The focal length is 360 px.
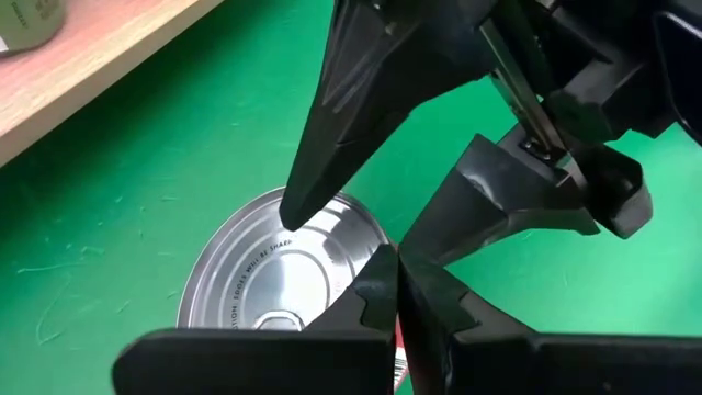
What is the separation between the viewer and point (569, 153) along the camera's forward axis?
0.450 ft

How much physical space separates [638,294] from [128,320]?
0.987ft

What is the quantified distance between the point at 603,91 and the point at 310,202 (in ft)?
0.29

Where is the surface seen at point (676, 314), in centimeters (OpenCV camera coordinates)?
(21.6, 7.6, 23.6)

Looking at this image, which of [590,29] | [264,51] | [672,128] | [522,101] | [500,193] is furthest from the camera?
[672,128]

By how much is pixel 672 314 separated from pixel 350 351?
0.30 m

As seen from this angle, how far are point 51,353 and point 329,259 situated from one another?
11.6 centimetres

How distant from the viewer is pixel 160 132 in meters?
0.20

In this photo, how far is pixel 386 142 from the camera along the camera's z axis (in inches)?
9.88

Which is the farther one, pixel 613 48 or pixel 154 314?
pixel 154 314

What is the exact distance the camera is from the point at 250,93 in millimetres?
240

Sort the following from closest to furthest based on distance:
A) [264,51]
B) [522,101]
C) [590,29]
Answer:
[590,29] < [522,101] < [264,51]

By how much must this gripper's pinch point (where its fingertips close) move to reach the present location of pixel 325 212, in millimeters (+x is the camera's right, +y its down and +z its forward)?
(-20, -15, 15)

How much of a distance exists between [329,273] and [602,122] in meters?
0.09

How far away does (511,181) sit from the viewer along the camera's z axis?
0.14 meters

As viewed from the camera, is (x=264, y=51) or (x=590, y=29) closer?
(x=590, y=29)

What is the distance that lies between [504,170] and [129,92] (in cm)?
21.4

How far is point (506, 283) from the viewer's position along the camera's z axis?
0.697ft

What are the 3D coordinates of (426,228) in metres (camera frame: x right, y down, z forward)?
(0.031, 0.012, 0.154)

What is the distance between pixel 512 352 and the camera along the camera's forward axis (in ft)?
0.13

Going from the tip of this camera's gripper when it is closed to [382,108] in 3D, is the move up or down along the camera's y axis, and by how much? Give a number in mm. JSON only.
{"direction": "up", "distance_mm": 45}

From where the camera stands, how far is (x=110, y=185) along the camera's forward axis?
6.97 inches

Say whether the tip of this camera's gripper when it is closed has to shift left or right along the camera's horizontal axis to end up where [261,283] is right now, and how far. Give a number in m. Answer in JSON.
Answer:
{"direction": "left", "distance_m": 0.041}

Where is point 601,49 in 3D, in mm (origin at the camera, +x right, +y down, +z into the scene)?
(66, -40, 94)

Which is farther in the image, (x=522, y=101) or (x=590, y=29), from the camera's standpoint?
(x=522, y=101)

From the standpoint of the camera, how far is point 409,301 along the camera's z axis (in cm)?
7.8

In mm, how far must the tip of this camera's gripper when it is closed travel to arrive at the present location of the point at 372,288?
34
